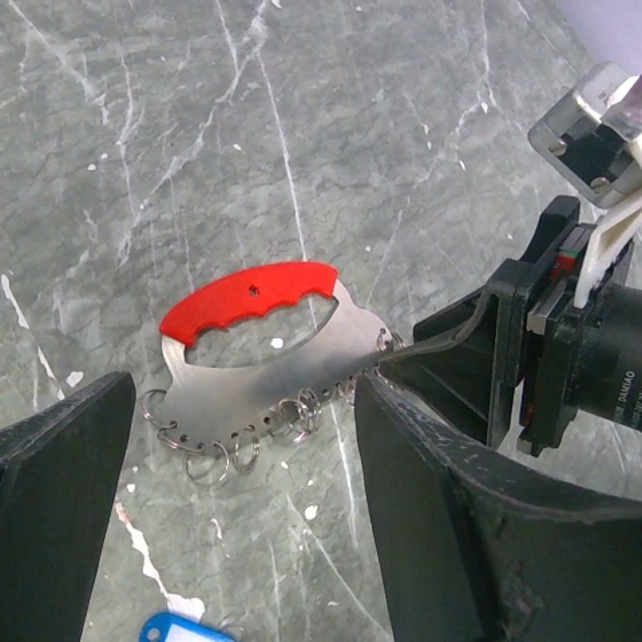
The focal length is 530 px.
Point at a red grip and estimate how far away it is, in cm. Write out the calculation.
Pixel: (248, 293)
Edge pixels: (237, 271), (254, 316)
Apparent span = sqrt((254 - 237)^2 + (316 - 271)^2) = 48 px
True span ≈ 2.8 cm
Distance from the camera = focal length * true span / apparent span = 530 * 2.8 / 48 = 30.9 cm
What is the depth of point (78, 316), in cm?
26.8
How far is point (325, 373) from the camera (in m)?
0.306
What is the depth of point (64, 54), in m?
0.312
